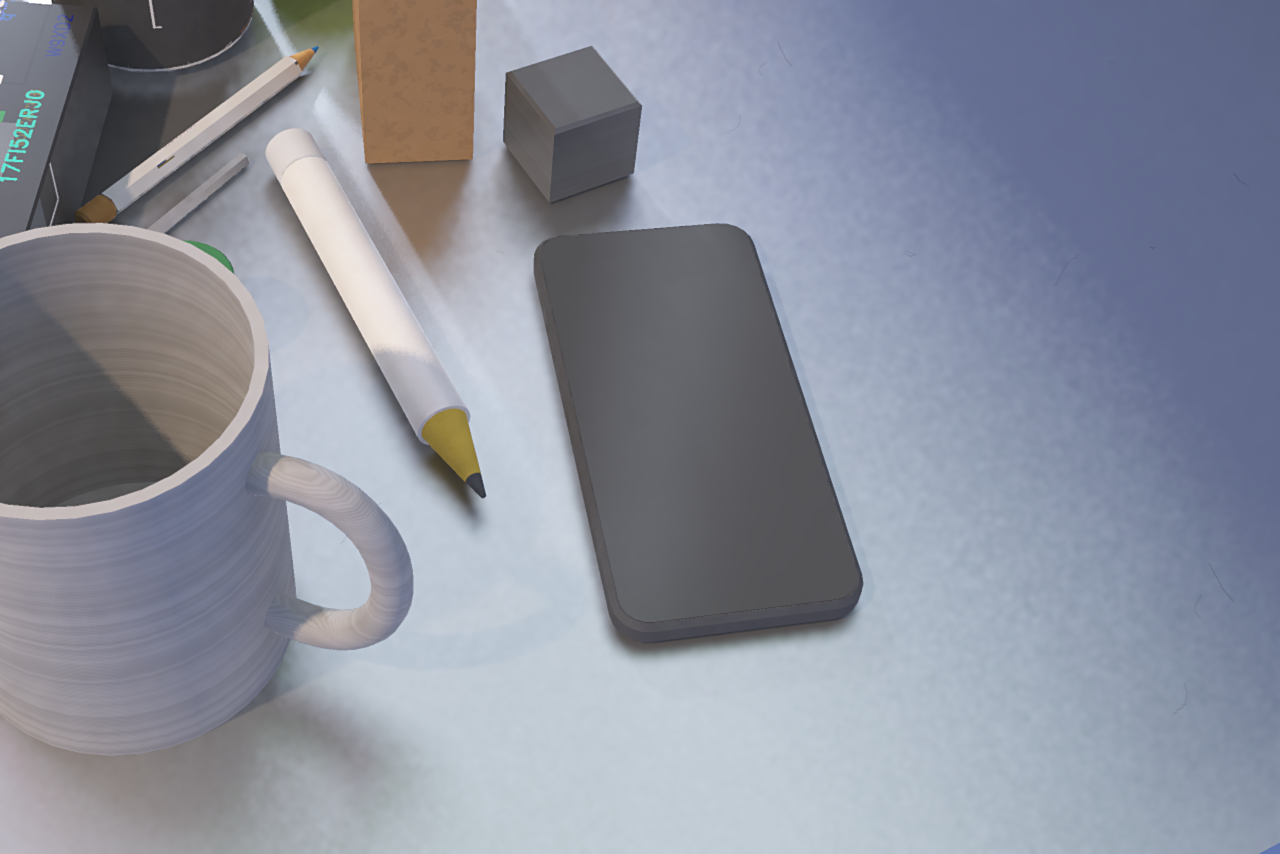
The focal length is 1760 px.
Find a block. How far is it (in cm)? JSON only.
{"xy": [571, 123], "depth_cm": 54.3}
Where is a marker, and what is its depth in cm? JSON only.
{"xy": [376, 303], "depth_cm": 51.2}
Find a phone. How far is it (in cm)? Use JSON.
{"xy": [691, 435], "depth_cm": 50.2}
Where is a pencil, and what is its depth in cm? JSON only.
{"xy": [193, 140], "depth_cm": 55.8}
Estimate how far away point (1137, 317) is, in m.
0.56
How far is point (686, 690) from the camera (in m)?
0.46
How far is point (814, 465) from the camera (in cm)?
49.9
